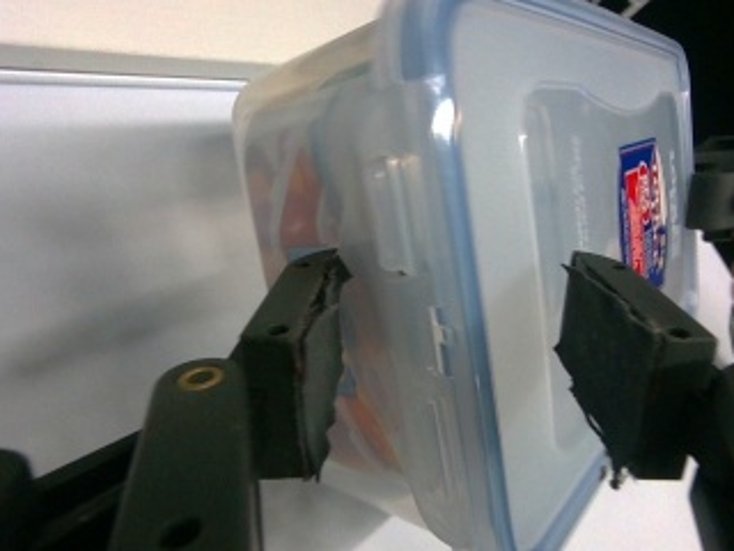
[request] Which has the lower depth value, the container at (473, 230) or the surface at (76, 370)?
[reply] the container at (473, 230)
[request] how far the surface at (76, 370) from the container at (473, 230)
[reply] 10.2 centimeters
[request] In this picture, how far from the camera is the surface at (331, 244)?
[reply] 10.5 centimeters
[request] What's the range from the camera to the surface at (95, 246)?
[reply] 14.1 centimeters
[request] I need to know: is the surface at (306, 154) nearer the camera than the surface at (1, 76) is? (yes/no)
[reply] yes
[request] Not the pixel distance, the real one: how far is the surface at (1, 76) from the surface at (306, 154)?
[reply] 10.2 centimeters
